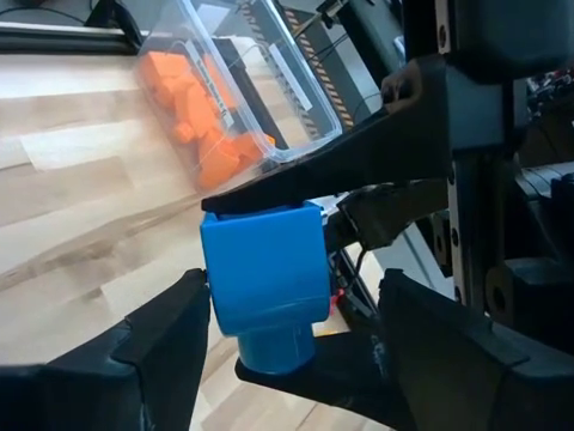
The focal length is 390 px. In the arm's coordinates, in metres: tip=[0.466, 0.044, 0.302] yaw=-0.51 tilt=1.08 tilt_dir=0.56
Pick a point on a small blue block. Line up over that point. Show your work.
Small blue block: pixel (263, 281)
Where the gripper would land: (293, 288)
Offset right in the image ≈ -0.007 m
Offset up in the image ≈ 0.002 m
Image right, in the arm's axes = (cos(yaw), sin(yaw)) = (cos(-0.51), sin(-0.51)) = (0.873, -0.488)
Image up, in the arm's axes = (-sin(yaw), cos(yaw)) = (0.488, 0.873)
Move = offset right · image right + offset up · image up = -0.007 · (0.873, -0.488) + 0.002 · (0.488, 0.873) = (-0.005, 0.005) m
Goal = tip + move = (0.466, 0.044) + (-0.005, 0.005) = (0.461, 0.049) m
Distance to move = √((-0.005)² + 0.005²) = 0.007 m
Lined up to begin with (within 0.02 m)? 0.007 < 0.02, so yes
